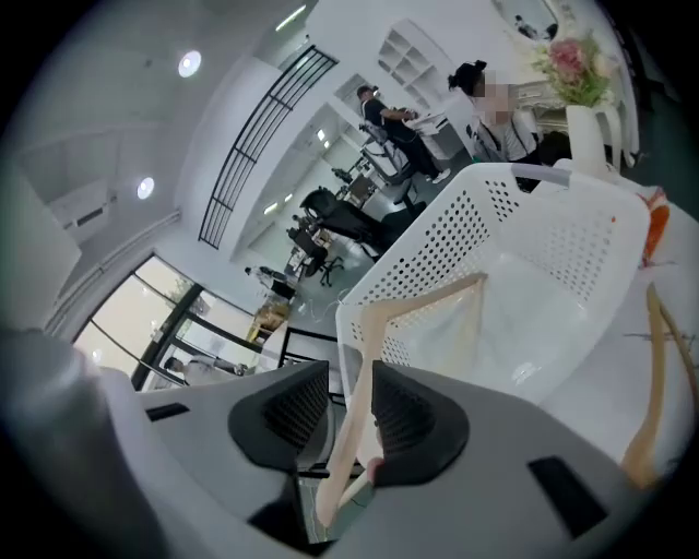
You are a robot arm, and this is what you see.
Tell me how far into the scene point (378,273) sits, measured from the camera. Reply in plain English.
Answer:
By my estimate, point (378,273) is 286 mm from the camera.
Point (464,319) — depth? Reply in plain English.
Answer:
The distance from the camera to point (464,319) is 301 mm.
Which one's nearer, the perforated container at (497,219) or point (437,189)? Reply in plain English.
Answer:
In the comparison between the perforated container at (497,219) and point (437,189), the closer to the camera is the perforated container at (497,219).
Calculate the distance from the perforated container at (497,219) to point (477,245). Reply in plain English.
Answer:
The segment joining the perforated container at (497,219) and point (477,245) has a length of 62 mm.
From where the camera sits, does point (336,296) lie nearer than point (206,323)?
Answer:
Yes
